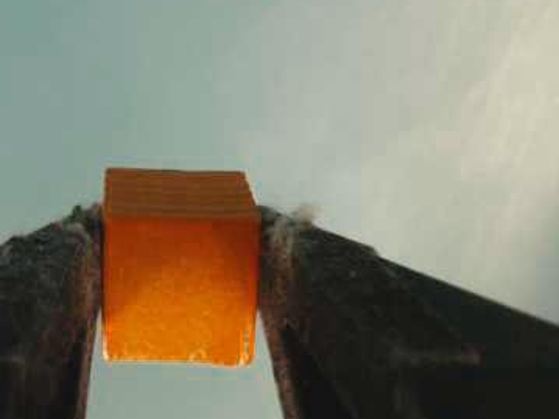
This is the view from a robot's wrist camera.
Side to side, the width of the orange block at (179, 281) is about 0.022 m.
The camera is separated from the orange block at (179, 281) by 0.142 m.
